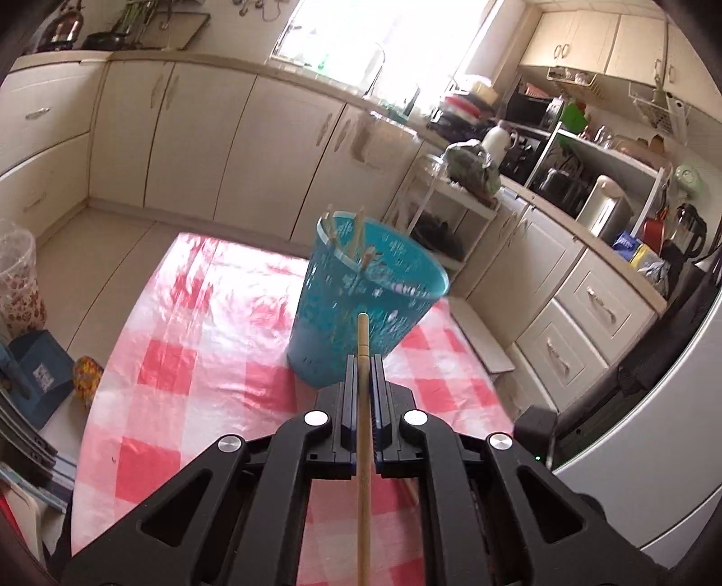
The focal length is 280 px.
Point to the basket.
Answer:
[361, 307]

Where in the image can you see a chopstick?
[363, 432]

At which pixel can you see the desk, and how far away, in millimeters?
(198, 360), 243 millimeters

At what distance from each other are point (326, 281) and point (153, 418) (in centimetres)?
19.7

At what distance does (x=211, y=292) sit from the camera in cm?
32.1

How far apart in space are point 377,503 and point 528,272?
3.215ft

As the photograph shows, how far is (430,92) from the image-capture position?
4.550 feet

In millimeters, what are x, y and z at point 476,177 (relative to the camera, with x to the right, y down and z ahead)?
(442, -433, 917)

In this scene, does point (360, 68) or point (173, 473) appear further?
point (360, 68)

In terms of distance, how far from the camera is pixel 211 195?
1012 millimetres

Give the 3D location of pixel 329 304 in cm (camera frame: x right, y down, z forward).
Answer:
(-2.5, 1.0, 23.1)

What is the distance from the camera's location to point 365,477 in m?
0.098

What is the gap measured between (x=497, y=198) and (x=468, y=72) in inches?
40.17

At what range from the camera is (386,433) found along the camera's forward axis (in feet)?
0.240

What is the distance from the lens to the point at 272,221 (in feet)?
3.796

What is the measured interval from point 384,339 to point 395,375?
0.134 metres

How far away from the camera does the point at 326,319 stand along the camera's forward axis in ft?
0.779

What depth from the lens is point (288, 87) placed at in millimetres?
808

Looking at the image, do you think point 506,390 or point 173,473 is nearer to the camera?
point 173,473

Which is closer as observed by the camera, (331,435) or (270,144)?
(331,435)
